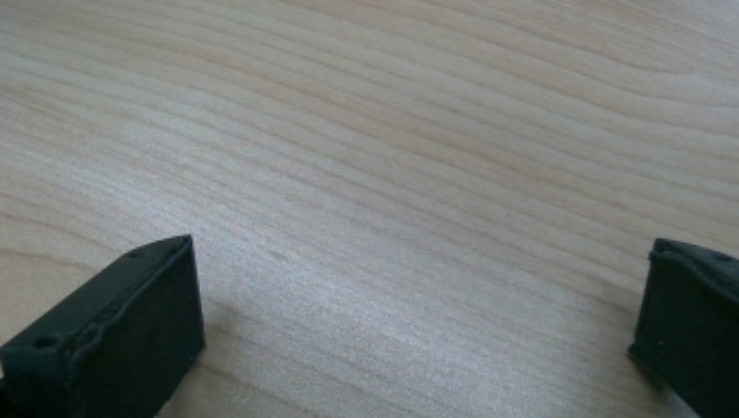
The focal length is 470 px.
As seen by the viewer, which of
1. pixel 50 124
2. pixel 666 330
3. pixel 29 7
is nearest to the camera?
pixel 666 330

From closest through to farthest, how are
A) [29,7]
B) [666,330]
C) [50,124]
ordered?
[666,330] < [50,124] < [29,7]

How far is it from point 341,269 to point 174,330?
0.038 metres

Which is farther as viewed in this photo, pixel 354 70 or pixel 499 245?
pixel 354 70

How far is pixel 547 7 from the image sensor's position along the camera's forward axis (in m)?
0.143

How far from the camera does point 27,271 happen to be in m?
0.104

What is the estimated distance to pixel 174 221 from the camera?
0.359 feet

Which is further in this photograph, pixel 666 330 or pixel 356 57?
pixel 356 57

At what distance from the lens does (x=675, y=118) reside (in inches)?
4.77

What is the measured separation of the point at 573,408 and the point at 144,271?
8.0cm

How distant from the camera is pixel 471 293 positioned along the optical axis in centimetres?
9.9

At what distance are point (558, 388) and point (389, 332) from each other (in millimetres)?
35

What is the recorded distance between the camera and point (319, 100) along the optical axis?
12.6cm

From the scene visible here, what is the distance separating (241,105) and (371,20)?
0.047m

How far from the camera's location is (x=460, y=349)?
9.4cm

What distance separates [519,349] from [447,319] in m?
0.015

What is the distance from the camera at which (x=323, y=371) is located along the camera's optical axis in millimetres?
92

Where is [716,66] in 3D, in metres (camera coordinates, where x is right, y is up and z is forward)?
(0.096, 0.040, 0.130)

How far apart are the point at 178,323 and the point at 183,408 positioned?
0.081 ft

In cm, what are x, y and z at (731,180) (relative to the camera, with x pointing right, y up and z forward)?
(8.7, 0.7, 11.2)

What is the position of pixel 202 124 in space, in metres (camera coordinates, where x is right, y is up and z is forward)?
(-0.043, 0.022, 0.123)

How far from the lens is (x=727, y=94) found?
125 millimetres

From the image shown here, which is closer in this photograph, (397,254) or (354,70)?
(397,254)
